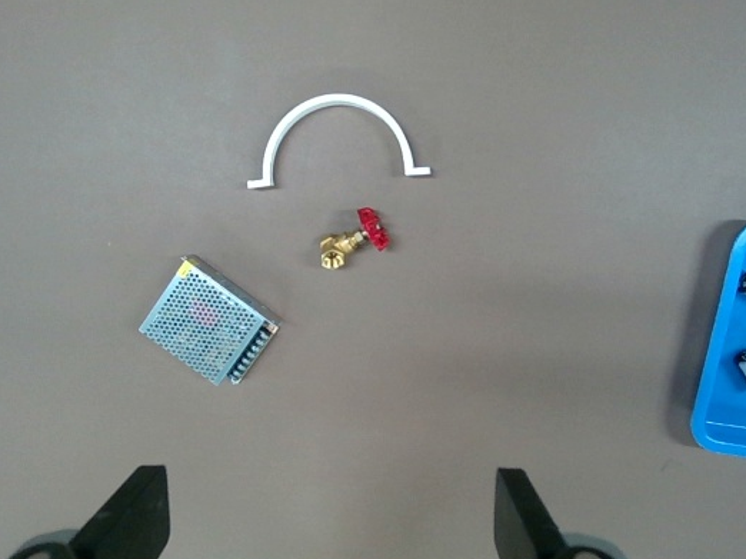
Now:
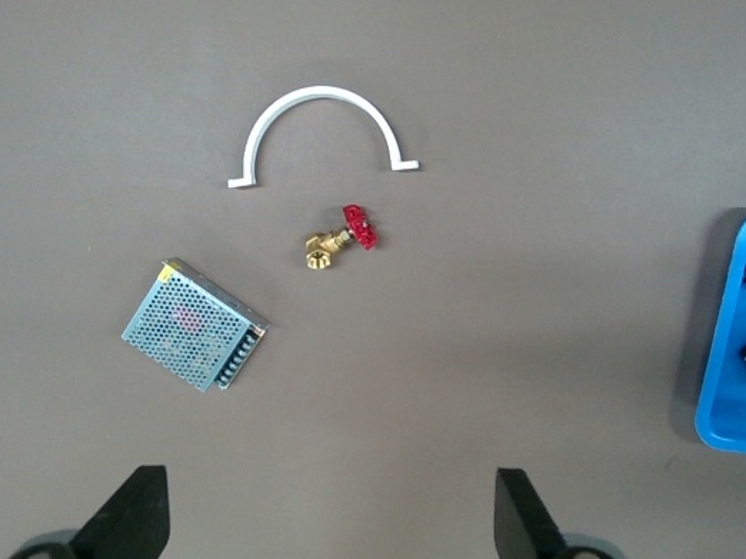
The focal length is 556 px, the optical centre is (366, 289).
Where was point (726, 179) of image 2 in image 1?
[723, 192]
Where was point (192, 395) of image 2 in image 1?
[205, 388]
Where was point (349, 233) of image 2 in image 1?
[363, 235]
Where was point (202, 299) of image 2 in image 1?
[219, 295]
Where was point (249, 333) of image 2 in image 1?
[262, 329]
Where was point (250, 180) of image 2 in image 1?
[269, 182]
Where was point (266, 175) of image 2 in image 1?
[284, 177]
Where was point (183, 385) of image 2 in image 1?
[197, 378]
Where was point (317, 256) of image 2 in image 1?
[331, 256]
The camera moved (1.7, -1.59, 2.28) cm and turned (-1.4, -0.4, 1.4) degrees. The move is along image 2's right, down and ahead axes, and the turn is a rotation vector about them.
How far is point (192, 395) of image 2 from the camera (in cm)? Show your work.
In image 1: (205, 388)
Lens distortion: small
Corrected for the turn = (205, 388) rotated by (1.4, 0.4, -1.4) degrees = (212, 378)
Shift in x = 212 - 192 = 20 px
Pixels from centre = 212 - 366 = -154 px
Depth = (focal length * move right - pixels from centre * move ahead) / shift = (556 * 1.7 - (-154) * 2.28) / 20 = (945.2 - (-351.12)) / 20 = 1296.32 / 20 = 64.8 cm
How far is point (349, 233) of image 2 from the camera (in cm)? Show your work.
In image 1: (363, 235)
Lens distortion: small
Corrected for the turn = (363, 235) rotated by (1.4, 0.4, -1.4) degrees = (365, 221)
Shift in x = 365 - 349 = 16 px
Pixels from centre = 365 - 366 = -1 px
Depth = (focal length * move right - pixels from centre * move ahead) / shift = (556 * 1.7 - (-1) * 2.28) / 16 = (945.2 - (-2.28)) / 16 = 947.48 / 16 = 59.2 cm
